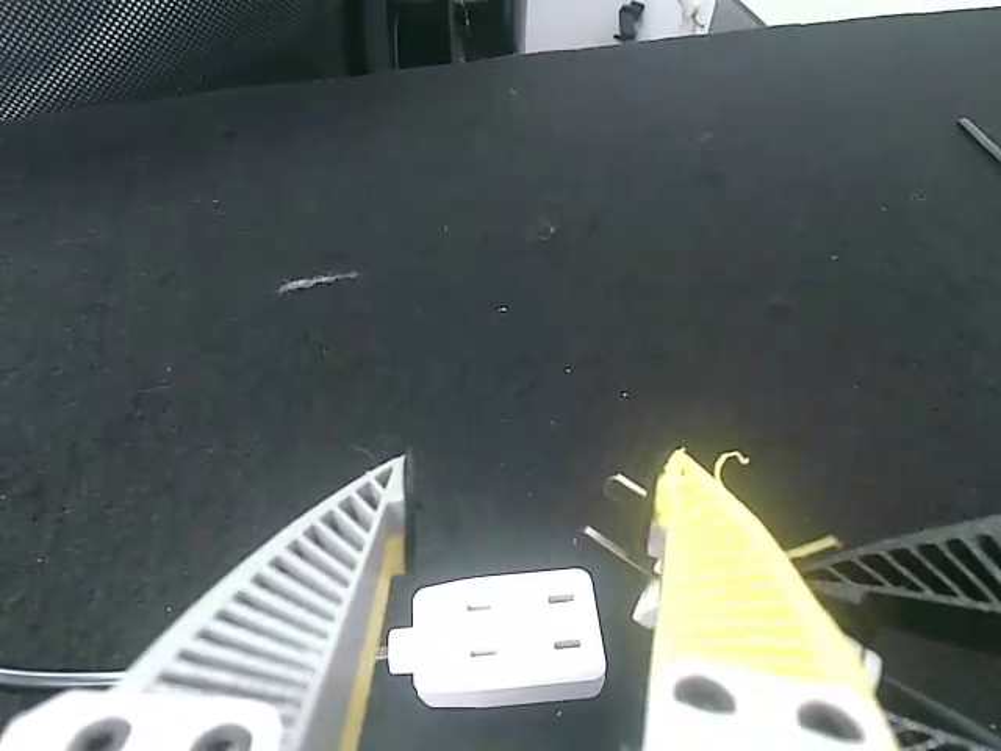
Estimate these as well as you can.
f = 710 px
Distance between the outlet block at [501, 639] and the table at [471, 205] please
22.7 centimeters.
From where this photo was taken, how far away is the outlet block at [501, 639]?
18.4 centimeters.
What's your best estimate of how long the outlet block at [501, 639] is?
5.6 centimeters.
